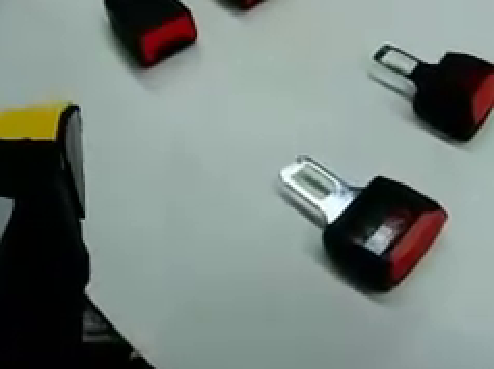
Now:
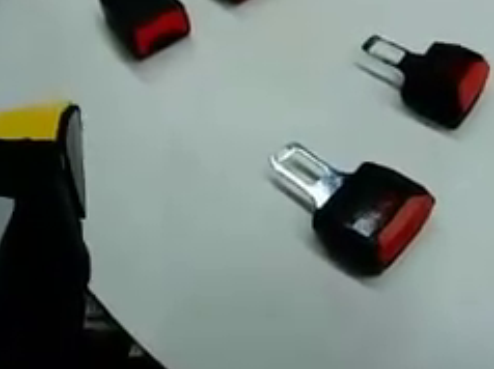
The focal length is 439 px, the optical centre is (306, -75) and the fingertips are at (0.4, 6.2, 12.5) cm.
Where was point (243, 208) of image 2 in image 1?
[251, 219]
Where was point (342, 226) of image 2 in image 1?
[352, 242]
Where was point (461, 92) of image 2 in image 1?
[475, 104]
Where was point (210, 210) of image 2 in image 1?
[217, 222]
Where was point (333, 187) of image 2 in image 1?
[344, 202]
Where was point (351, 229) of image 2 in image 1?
[362, 245]
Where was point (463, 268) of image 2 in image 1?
[474, 284]
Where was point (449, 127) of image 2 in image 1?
[461, 139]
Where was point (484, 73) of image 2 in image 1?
out of view
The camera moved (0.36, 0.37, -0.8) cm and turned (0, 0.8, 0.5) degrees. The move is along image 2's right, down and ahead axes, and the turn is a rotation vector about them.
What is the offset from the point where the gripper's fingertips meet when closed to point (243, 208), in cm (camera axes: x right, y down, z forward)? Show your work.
Match in image 1: (251, 219)
Lens distortion: too large to triangulate
Depth by eye ≈ 20.0 cm
Right of the camera ≈ -3.4 cm
Down from the camera ≈ 15.4 cm
From the fingertips = (right, down, depth) - fingertips = (-3.4, 15.4, 20.0) - (0.4, 6.2, 12.5) = (-3.8, 9.2, 7.5) cm
Would closing now pinch that exact spot? no
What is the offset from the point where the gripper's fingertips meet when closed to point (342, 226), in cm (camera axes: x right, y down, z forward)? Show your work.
Match in image 1: (352, 242)
Lens distortion: too large to triangulate
Depth by eye ≈ 17.1 cm
Right of the camera ≈ 1.7 cm
Down from the camera ≈ 14.2 cm
From the fingertips = (right, down, depth) - fingertips = (1.7, 14.2, 17.1) - (0.4, 6.2, 12.5) = (1.3, 8.0, 4.6) cm
Would closing now pinch that exact spot? no
